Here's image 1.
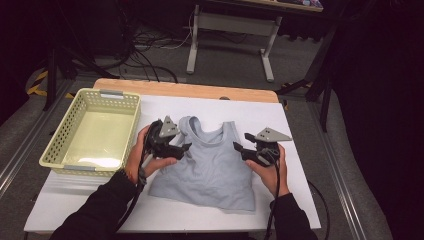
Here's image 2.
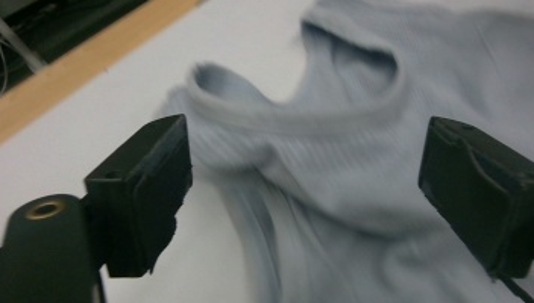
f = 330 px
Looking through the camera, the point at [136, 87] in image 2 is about 0.300 m away.
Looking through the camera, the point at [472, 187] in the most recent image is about 0.076 m away.
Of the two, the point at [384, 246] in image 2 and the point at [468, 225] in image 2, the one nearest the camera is the point at [468, 225] in image 2.
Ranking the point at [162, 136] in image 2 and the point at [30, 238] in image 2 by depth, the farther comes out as the point at [162, 136] in image 2.
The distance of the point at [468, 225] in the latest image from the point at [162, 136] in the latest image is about 0.081 m.
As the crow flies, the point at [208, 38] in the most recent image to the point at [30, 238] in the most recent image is 0.292 m.
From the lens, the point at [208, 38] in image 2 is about 0.325 m away.
